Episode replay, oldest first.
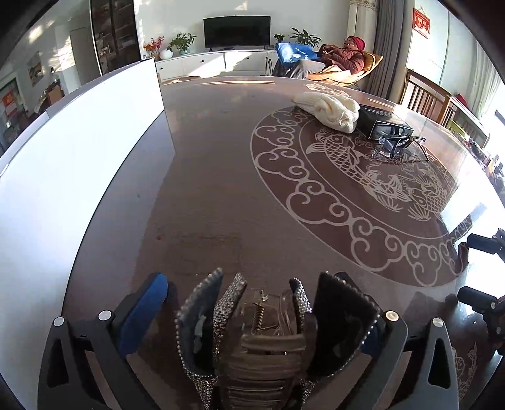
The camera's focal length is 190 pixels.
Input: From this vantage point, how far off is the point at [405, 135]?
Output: 210 millimetres
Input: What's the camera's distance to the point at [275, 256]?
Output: 128 millimetres
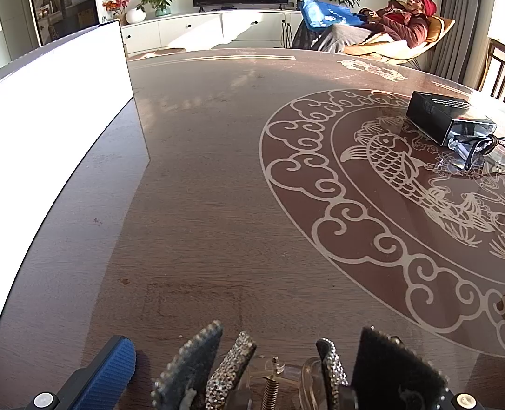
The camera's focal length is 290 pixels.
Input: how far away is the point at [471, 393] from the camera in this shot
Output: 84 millimetres
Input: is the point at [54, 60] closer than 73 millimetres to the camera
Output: no
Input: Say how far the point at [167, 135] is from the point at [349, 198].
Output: 157 millimetres
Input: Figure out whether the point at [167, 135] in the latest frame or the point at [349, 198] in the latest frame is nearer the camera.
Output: the point at [349, 198] in the latest frame
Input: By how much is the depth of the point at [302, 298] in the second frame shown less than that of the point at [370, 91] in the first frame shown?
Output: 1736 millimetres
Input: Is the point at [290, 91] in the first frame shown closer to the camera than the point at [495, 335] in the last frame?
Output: no
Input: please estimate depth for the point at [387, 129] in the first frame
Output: 207 millimetres
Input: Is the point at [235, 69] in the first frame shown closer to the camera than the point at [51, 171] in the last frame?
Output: no
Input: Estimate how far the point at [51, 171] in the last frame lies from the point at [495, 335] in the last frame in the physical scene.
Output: 308 millimetres
